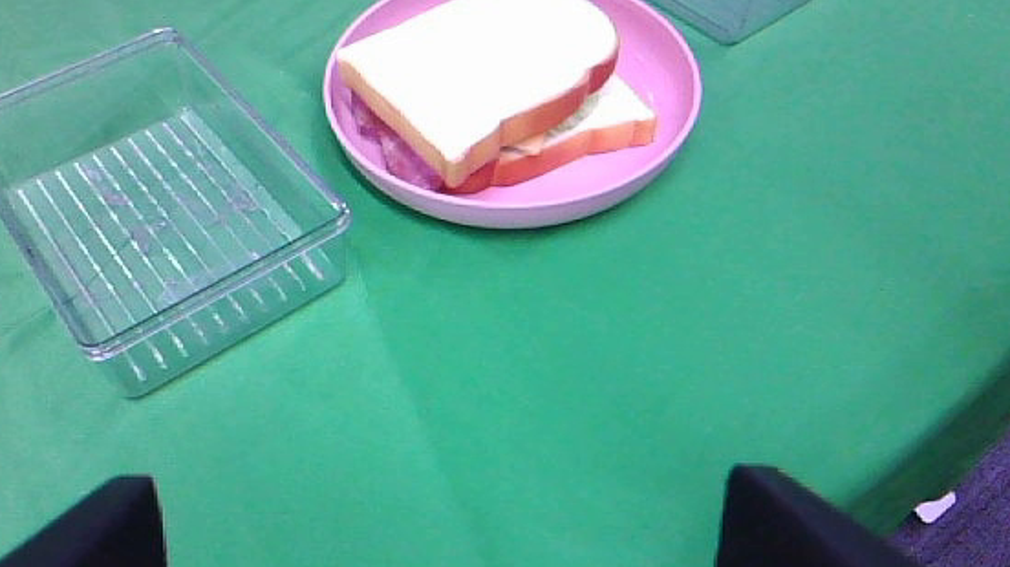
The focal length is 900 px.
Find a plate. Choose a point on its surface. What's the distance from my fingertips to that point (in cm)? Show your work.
Where the fingertips would meet: at (436, 533), depth ≈ 12.1 cm
Plate: at (657, 66), depth ≈ 53.2 cm
Ahead = object depth - fingertip depth = 53.2 - 12.1 = 41.1 cm
Right of the fingertips ≈ 12.9 cm
Down from the fingertips ≈ -16.7 cm
Distance = √(ahead² + right² + down²) = √(41.1² + 12.9² + (-16.7)²) = 46.2 cm
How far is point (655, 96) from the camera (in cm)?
52.2
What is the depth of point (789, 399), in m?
0.412
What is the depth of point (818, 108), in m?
0.532
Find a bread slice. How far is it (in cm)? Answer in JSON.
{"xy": [487, 70], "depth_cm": 49.6}
